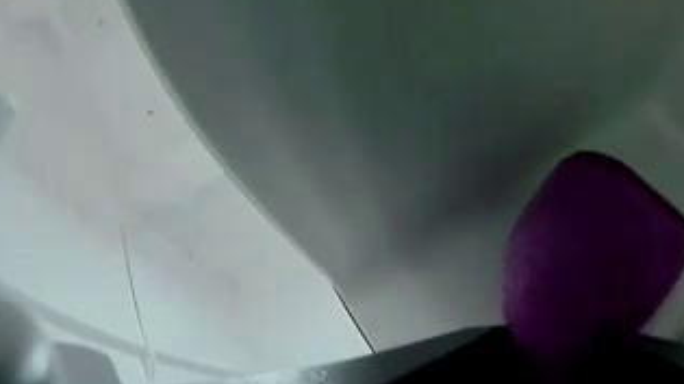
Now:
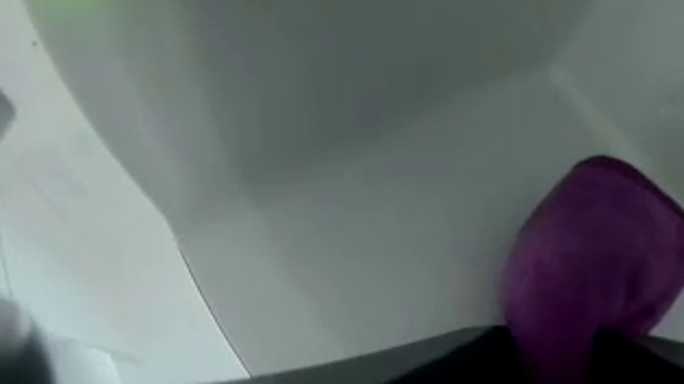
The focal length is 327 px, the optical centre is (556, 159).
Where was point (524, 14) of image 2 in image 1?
[619, 69]
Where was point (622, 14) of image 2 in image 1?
out of view
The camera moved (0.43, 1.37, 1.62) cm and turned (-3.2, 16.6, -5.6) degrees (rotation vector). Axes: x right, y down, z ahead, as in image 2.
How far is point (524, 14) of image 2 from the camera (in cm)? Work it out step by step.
In image 1: (619, 69)
Lens distortion: too large to triangulate
Estimated depth ≈ 14.2 cm
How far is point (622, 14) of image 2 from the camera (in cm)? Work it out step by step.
In image 1: out of view, so can't triangulate
Estimated depth ≈ 17.2 cm
